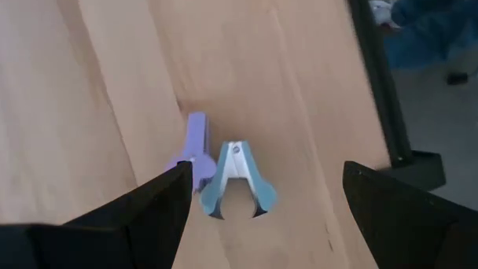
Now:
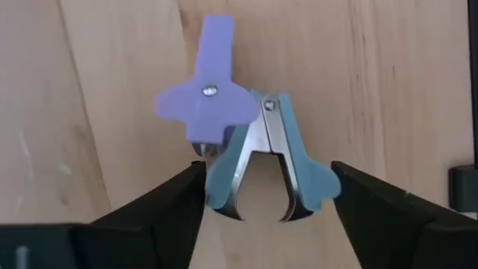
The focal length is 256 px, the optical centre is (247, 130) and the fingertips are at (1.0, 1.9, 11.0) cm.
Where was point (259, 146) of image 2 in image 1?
[232, 175]
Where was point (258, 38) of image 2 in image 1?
[226, 107]
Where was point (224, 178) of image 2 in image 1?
[209, 195]
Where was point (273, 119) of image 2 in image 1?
[239, 158]
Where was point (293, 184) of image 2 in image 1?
[254, 195]
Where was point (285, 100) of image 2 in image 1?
[245, 145]
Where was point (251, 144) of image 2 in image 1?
[227, 173]
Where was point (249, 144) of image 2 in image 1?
[226, 174]
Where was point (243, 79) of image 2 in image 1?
[220, 130]
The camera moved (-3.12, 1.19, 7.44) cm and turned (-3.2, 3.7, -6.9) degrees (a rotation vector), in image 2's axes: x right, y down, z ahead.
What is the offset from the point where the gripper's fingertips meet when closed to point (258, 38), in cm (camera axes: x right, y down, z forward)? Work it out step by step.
In image 1: (226, 107)
Lens distortion: small
Corrected for the turn = (226, 107) rotated by (3.2, -3.7, 6.9) degrees = (213, 89)
Shift in y = 89 - 38 = 51 px
Pixels from centre = 89 - 130 = -41 px
Depth = (focal length * move down - pixels from centre * move ahead) / shift = (256 * 1.19 - (-41) * 7.44) / 51 = (304.64 - (-305.04)) / 51 = 609.68 / 51 = 12.0 cm
Right of the camera = (x - centre x) * depth / focal length = (258 - 247) * 12.0 / 256 = 0.5 cm
Down from the camera = (y - centre y) * depth / focal length = (38 - 130) * 12.0 / 256 = -4.3 cm
From the fingertips = (right, down, depth) - fingertips = (0.5, -4.3, 12.0) - (1.0, 1.9, 11.0) = (-0.5, -6.2, 1.0) cm
Would the fingertips close on that exact spot? no
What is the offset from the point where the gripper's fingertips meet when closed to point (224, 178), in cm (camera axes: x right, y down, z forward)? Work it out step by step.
In image 1: (209, 195)
Lens distortion: small
Corrected for the turn = (209, 195) rotated by (3.2, -3.7, 6.9) degrees = (186, 175)
Shift in x = 186 - 224 = -38 px
Pixels from centre = 186 - 247 = -61 px
Depth = (focal length * move right - pixels from centre * move ahead) / shift = (256 * (-3.12) - (-61) * 7.44) / (-38) = (-798.72 - (-453.84)) / (-38) = -344.88 / (-38) = 9.1 cm
Right of the camera = (x - centre x) * depth / focal length = (224 - 247) * 9.1 / 256 = -0.8 cm
Down from the camera = (y - centre y) * depth / focal length = (178 - 130) * 9.1 / 256 = 1.7 cm
From the fingertips = (right, down, depth) - fingertips = (-0.8, 1.7, 9.1) - (1.0, 1.9, 11.0) = (-1.8, -0.2, -1.9) cm
Would the fingertips close on that exact spot? yes
